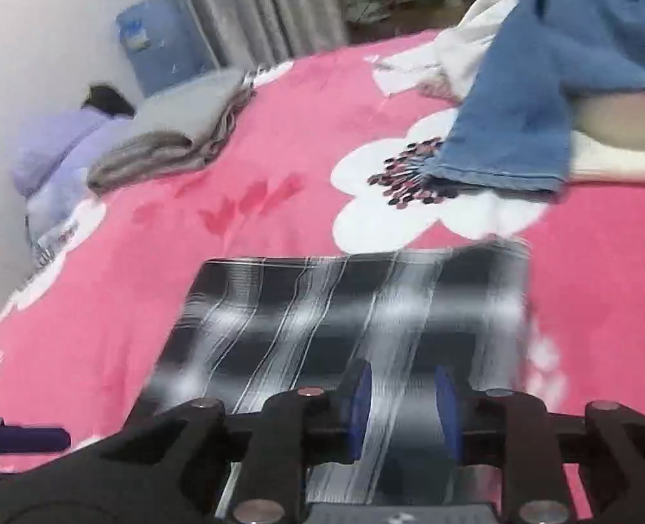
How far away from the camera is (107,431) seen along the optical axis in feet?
1.02

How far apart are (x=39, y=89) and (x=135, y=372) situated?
1.44 m

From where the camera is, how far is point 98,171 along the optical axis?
2.221ft

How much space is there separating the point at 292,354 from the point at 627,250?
21.8cm

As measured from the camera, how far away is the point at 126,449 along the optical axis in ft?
0.25

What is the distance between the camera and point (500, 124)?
37.4 centimetres

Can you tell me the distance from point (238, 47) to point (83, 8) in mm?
636

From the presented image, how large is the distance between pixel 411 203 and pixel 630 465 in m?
0.34

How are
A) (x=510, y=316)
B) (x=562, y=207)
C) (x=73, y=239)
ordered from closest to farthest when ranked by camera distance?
1. (x=510, y=316)
2. (x=562, y=207)
3. (x=73, y=239)

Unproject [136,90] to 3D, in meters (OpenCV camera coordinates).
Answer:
(-0.743, -0.655, 1.708)

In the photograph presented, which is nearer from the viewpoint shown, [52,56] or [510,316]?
[510,316]

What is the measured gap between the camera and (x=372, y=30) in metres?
2.27

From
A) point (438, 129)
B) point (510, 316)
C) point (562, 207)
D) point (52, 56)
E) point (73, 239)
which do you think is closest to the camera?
point (510, 316)

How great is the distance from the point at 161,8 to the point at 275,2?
0.43 m

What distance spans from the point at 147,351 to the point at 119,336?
48 millimetres

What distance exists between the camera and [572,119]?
341 mm

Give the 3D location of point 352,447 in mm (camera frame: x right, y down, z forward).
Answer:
(5, 35, 88)

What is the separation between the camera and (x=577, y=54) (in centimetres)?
31.6

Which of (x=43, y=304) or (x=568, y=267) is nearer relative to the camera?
(x=568, y=267)

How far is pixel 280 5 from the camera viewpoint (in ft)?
5.14

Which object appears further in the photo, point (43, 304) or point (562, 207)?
point (43, 304)

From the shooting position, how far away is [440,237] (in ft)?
1.11

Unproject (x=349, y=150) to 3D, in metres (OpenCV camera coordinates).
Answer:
(0.027, -0.117, 0.500)
